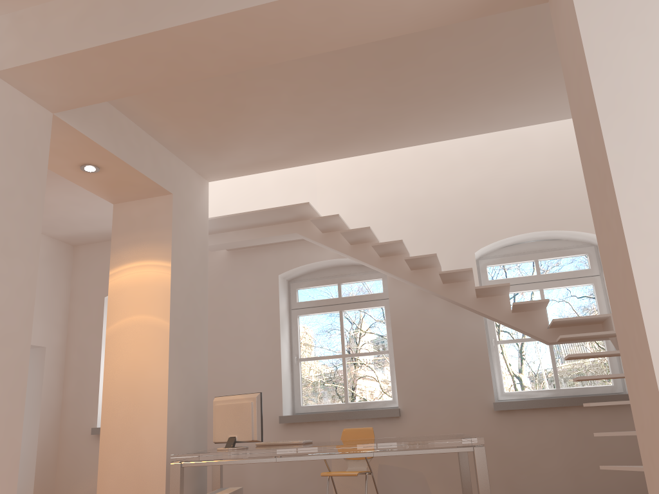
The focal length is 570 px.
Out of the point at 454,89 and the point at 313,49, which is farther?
the point at 454,89

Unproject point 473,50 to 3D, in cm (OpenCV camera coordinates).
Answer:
(103, -141, 408)

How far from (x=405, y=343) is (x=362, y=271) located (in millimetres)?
1127

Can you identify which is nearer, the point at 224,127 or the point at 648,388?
the point at 648,388

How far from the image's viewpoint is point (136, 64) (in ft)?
11.1

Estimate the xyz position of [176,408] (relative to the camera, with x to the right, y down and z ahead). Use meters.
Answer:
(-1.29, 1.36, 4.82)

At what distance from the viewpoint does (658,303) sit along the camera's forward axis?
207cm

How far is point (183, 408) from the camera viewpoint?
194 inches

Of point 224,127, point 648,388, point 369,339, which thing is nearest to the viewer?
point 648,388

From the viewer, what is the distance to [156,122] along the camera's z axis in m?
4.78

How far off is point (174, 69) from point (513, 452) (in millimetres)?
4695

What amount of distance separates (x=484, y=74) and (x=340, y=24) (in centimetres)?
169

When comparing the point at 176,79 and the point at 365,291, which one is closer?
the point at 176,79

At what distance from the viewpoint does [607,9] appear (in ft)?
7.95

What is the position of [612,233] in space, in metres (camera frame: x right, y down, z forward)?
(1.17, -0.05, 2.35)

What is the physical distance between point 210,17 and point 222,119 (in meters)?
1.80

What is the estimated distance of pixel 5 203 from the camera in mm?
3332

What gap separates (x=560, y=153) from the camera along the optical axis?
6301 millimetres

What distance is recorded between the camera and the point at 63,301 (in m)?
7.44

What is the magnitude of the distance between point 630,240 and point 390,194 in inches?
182

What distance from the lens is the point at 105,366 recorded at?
195 inches

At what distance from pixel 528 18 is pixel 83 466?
6710mm

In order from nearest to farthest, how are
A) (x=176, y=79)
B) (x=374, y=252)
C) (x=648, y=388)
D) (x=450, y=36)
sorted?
(x=648, y=388) < (x=176, y=79) < (x=450, y=36) < (x=374, y=252)
